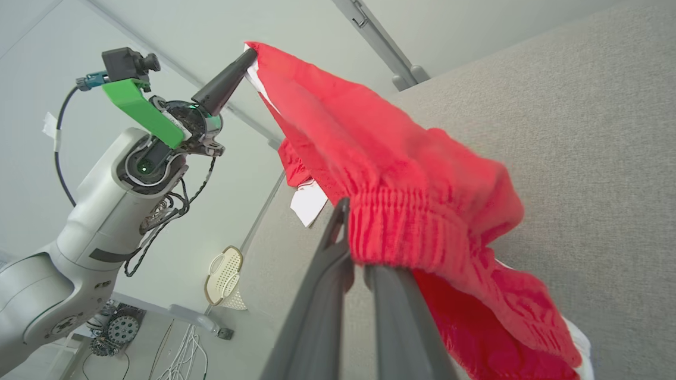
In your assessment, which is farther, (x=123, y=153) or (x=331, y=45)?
(x=331, y=45)

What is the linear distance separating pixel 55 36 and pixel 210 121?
1.00 meters

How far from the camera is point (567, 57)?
294 mm

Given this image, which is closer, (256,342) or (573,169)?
(573,169)

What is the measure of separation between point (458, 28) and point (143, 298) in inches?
58.18

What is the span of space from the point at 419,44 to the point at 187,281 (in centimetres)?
129.9

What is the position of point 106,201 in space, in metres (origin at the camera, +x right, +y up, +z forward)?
(-0.223, -0.011, 0.288)

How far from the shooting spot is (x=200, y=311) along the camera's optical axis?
134.8 cm

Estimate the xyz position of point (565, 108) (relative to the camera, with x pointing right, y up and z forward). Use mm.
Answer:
(219, 78, 267)

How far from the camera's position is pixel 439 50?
764 mm

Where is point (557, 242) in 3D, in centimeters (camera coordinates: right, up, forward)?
(17.4, -4.2, 22.4)

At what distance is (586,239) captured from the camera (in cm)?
21.1

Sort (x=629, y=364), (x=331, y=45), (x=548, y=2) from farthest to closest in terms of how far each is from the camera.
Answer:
(x=331, y=45) > (x=548, y=2) > (x=629, y=364)

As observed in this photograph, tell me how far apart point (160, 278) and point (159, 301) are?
0.324 feet

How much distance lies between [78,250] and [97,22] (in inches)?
39.51

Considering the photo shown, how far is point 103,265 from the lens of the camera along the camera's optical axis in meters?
0.31

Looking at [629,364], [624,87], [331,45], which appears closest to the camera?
[629,364]

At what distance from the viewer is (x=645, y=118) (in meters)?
0.21

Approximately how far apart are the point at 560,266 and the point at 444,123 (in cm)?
22.5

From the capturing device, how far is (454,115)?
38.0 centimetres

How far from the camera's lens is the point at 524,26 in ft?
2.01

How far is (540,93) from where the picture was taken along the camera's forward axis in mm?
297
